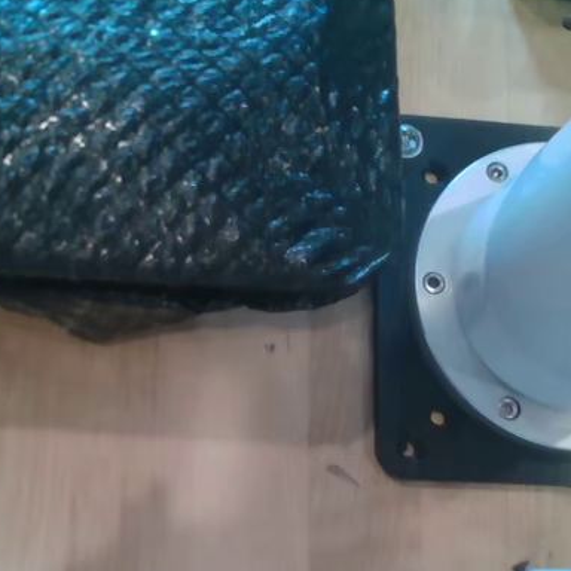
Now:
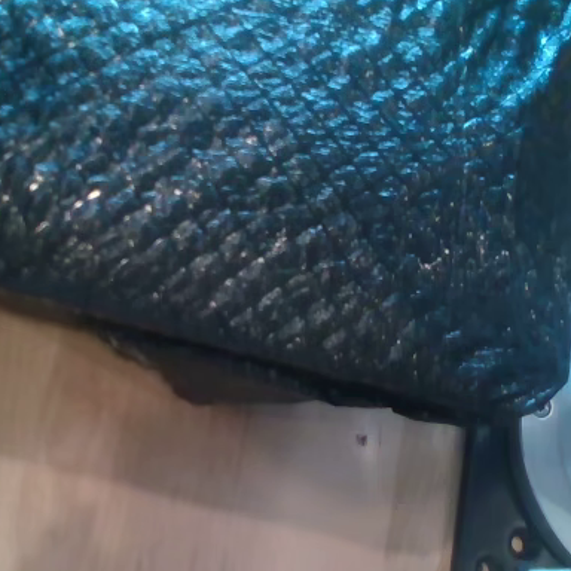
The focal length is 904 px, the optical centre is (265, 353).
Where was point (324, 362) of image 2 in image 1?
[153, 272]
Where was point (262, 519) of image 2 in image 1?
[184, 438]
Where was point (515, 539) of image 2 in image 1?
[434, 413]
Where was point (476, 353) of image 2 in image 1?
[303, 236]
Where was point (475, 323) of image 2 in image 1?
[297, 208]
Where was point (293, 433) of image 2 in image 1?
[202, 354]
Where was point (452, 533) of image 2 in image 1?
[372, 418]
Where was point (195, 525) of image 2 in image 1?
[121, 454]
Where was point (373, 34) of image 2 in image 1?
out of view
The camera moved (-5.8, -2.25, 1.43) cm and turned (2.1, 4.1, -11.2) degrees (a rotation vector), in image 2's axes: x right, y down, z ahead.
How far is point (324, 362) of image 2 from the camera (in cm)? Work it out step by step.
In image 1: (153, 272)
Lens distortion: small
With the camera's turn undone = (153, 272) rotated by (-2.1, -4.1, 11.2) degrees = (102, 278)
Parallax in x = 102 - 324 = -222 px
Pixels from centre = 102 - 265 = -163 px
Depth = (focal length · move right - pixels from centre · move ahead) / parallax = (904 · (-5.8) - (-163) · 1.43) / (-222) = (-5243.2 - (-233.09)) / (-222) = -5010.11 / (-222) = 22.6 cm
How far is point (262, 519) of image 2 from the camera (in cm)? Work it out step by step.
In image 1: (184, 438)
Lens distortion: small
With the camera's turn undone = (184, 438) rotated by (-2.1, -4.1, 11.2) degrees = (100, 448)
Parallax in x = 100 - 262 = -162 px
Pixels from centre = 100 - 265 = -165 px
Depth = (focal length · move right - pixels from centre · move ahead) / parallax = (904 · (-5.8) - (-165) · 1.43) / (-162) = (-5243.2 - (-235.95)) / (-162) = -5007.25 / (-162) = 30.9 cm
